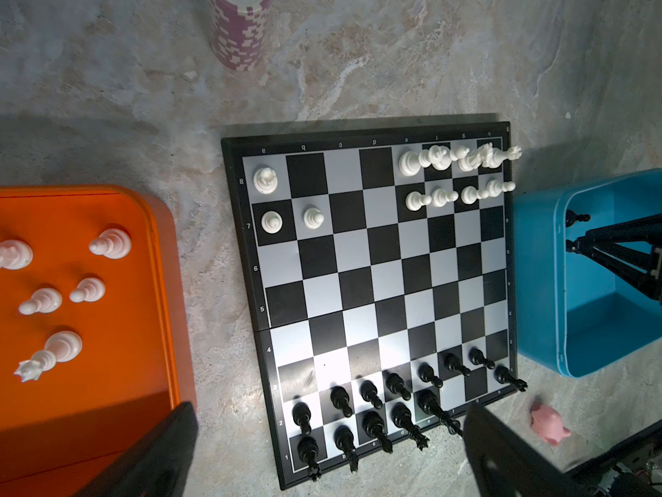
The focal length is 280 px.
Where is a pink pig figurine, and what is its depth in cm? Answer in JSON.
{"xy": [548, 423], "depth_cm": 34.3}
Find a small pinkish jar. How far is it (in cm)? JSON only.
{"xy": [237, 34], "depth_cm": 17.6}
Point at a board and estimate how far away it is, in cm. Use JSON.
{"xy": [367, 279], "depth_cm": 25.2}
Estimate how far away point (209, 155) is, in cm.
21.8
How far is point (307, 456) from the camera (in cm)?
24.0
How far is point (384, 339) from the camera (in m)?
0.263
